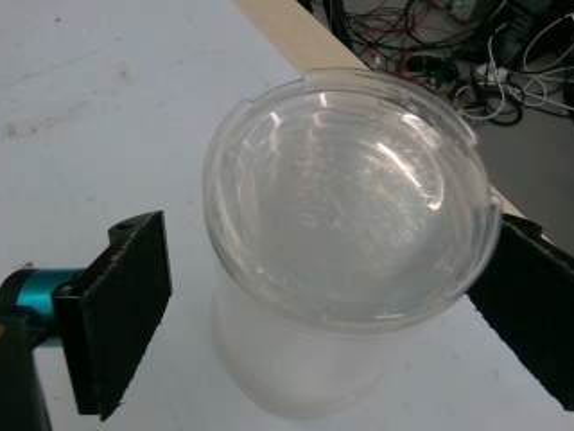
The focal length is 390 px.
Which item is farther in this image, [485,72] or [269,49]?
[485,72]

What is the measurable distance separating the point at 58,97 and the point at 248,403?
277 millimetres

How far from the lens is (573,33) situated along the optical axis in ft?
3.941

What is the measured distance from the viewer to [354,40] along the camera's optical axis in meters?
1.352

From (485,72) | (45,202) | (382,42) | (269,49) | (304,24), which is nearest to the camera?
(45,202)

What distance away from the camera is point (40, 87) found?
0.316 metres

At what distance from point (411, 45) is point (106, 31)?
1.233 metres

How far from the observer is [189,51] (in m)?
0.343

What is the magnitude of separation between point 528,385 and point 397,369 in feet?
0.245

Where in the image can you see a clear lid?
[345, 191]

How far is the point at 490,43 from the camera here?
125.9 cm

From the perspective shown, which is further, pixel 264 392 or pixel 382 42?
pixel 382 42

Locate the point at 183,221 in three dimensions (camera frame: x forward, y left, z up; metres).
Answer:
(0.263, 0.070, -0.004)

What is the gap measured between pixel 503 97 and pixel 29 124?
1.311 metres

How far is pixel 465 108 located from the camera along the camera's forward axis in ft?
3.988

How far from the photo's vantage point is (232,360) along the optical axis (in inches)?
8.74

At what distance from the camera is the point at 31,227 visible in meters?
0.256

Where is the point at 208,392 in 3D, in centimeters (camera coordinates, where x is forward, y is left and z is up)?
(21.4, 4.3, -9.8)
